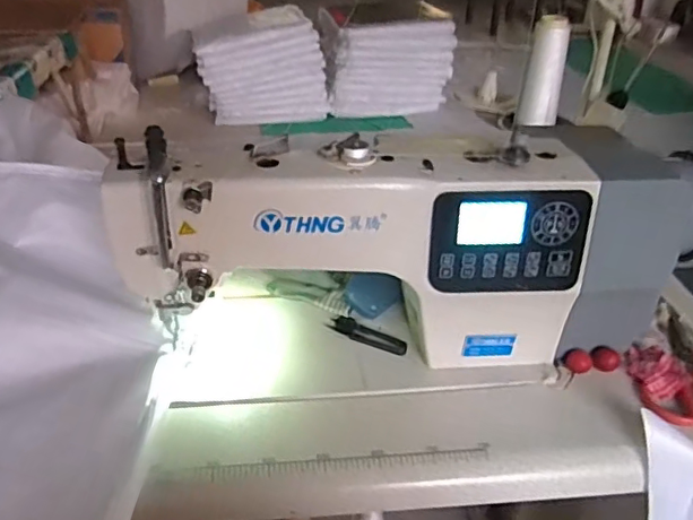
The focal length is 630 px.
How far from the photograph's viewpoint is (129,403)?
62.7 centimetres

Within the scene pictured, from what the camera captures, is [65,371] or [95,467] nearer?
[95,467]

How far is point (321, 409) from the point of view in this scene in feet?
2.114

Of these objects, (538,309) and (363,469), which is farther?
(538,309)

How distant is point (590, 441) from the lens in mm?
618

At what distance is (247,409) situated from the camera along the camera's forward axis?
64.2cm

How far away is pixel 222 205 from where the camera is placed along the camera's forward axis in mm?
572

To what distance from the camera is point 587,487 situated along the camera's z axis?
60.2 cm

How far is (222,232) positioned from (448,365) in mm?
287

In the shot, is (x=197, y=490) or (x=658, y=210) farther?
(x=658, y=210)

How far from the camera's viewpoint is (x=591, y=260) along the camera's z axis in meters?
0.638

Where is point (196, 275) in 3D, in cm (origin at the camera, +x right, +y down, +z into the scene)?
(-14.7, 1.5, 61.3)

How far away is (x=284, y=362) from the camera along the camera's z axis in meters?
0.705

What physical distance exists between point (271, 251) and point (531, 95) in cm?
59.0

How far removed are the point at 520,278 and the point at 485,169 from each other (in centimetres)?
11.3

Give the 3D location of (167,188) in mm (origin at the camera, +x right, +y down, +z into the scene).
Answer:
(-160, -64, 560)

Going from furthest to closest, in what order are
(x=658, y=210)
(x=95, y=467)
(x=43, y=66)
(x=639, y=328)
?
(x=43, y=66) → (x=639, y=328) → (x=658, y=210) → (x=95, y=467)

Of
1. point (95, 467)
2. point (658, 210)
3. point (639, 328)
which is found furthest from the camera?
point (639, 328)

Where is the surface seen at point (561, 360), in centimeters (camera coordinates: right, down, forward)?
(23.6, 11.0, 71.0)

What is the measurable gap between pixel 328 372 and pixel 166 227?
0.782 ft

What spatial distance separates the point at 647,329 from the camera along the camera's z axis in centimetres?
73.4

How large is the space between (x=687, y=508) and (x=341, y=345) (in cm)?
37.4

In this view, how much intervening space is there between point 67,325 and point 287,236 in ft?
0.896
